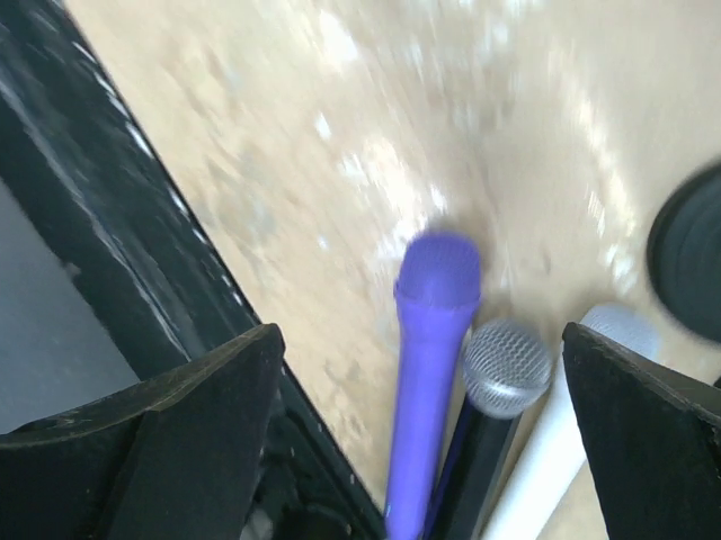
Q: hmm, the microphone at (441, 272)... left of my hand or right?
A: Right.
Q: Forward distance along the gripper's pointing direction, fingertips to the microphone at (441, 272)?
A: 9.5 centimeters.
